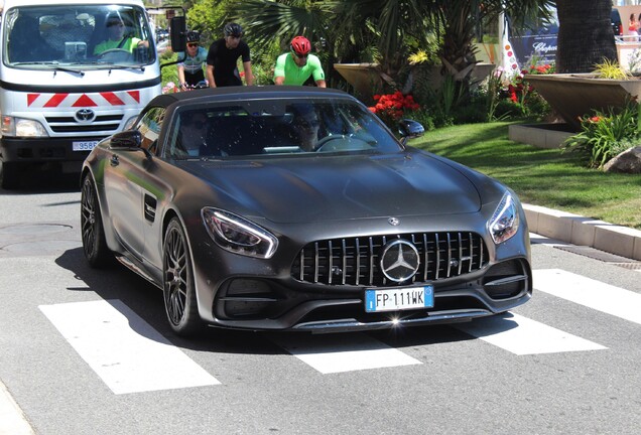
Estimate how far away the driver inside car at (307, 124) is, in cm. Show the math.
Edge pixels: (301, 103), (312, 150)
True span ≈ 33.8 cm
Apparent span = sqrt((312 - 301)^2 + (150 - 103)^2) = 48 px
Focal length ≈ 1220 px
Distance from the camera = focal length * true span / apparent span = 1220 * 33.8 / 48 = 859.1 cm
